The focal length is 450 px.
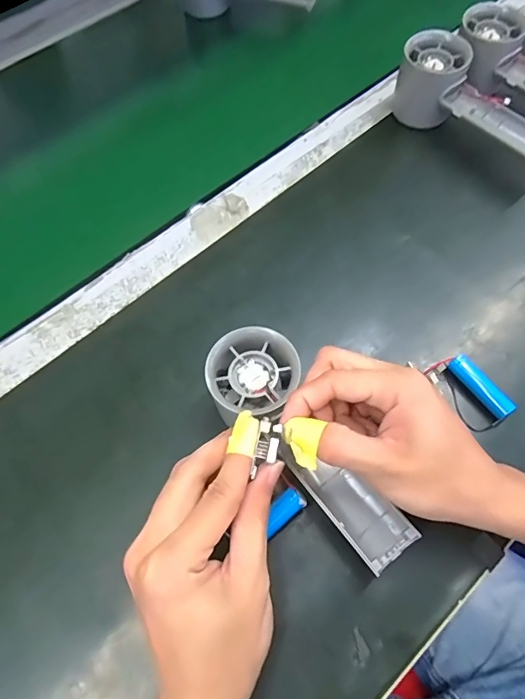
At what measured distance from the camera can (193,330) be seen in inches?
13.54

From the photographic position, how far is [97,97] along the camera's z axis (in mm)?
1132

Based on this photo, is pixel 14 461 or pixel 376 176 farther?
pixel 376 176

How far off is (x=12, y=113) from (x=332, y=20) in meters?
0.821

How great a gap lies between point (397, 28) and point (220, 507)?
24.99 inches

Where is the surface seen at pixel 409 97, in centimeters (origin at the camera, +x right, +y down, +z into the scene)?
(13.3, -22.7, 41.1)

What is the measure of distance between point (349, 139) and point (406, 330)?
20.3cm

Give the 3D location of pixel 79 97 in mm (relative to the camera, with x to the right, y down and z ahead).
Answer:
(-447, -614, 1118)

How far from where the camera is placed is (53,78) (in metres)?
1.074

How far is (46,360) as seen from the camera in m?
0.337

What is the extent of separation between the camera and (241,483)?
0.221m

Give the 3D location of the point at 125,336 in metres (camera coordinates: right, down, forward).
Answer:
(-0.104, -0.009, 0.340)

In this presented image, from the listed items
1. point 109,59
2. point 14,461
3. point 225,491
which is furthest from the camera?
point 109,59

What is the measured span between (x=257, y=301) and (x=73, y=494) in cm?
19.4

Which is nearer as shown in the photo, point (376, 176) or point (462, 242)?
point (462, 242)

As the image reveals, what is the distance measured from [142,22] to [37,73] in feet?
0.898

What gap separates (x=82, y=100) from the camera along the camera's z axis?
1124 millimetres

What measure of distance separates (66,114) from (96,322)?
1.006 meters

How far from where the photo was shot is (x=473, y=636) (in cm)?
41.3

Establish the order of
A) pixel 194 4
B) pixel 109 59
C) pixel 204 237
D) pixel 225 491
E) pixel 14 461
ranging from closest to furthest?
pixel 225 491 → pixel 14 461 → pixel 204 237 → pixel 194 4 → pixel 109 59

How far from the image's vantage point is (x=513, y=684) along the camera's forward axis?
0.375m

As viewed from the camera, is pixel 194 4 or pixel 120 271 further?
pixel 194 4

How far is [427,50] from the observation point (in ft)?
1.315
